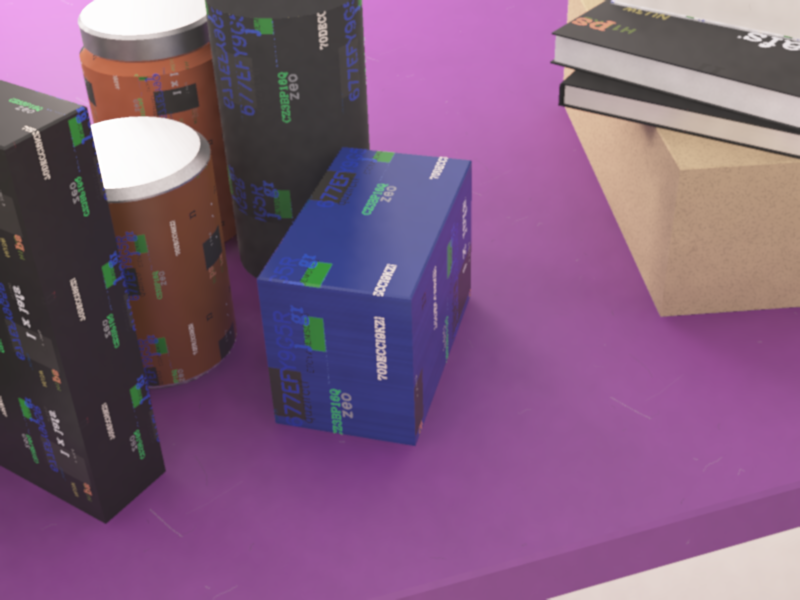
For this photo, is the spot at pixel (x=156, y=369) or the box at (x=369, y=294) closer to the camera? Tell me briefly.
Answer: The box at (x=369, y=294) is nearer.
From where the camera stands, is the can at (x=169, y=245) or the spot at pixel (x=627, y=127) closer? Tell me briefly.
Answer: Should be the can at (x=169, y=245).
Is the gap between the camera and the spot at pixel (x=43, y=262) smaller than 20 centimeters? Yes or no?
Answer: no
